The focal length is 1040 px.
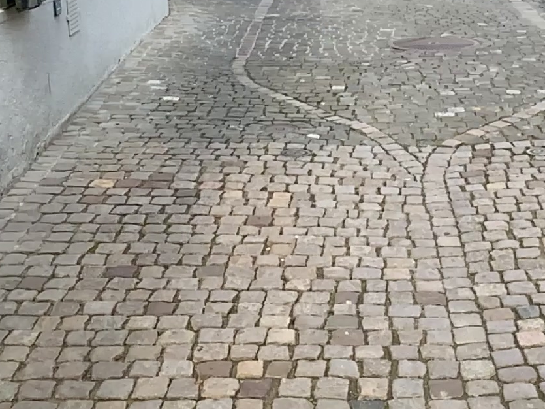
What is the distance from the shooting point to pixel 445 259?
3696 millimetres

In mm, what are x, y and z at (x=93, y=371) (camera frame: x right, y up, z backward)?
(-484, -453, -2982)

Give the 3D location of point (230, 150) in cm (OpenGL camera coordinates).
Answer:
(-20, 25, -499)

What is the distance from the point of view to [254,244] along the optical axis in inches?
152

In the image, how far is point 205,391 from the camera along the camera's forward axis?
2860 millimetres

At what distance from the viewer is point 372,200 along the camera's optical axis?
4311 mm

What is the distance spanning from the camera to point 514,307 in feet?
10.8

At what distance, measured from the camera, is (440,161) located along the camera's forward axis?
4.80 m

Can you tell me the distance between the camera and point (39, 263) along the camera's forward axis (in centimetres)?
372

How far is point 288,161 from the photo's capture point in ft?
15.9

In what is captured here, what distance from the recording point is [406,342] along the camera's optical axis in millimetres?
3107
